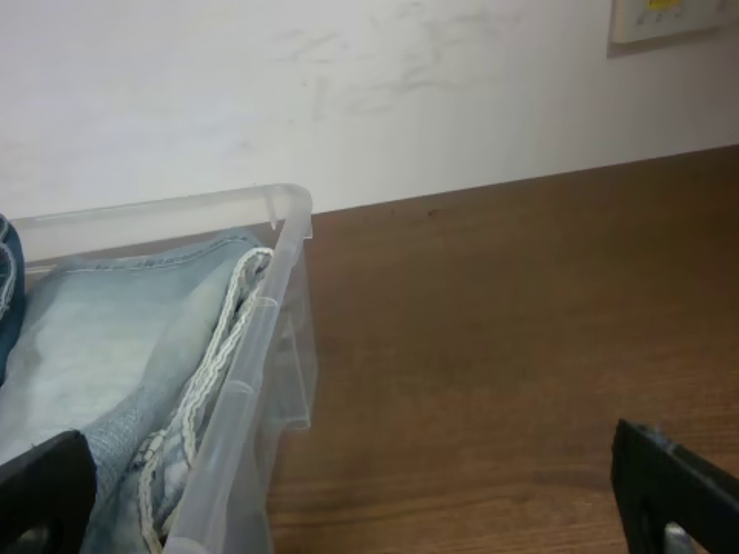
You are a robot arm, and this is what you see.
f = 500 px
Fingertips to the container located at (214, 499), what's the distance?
58 mm
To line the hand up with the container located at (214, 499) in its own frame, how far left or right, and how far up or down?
32 mm to the left; 41 mm down
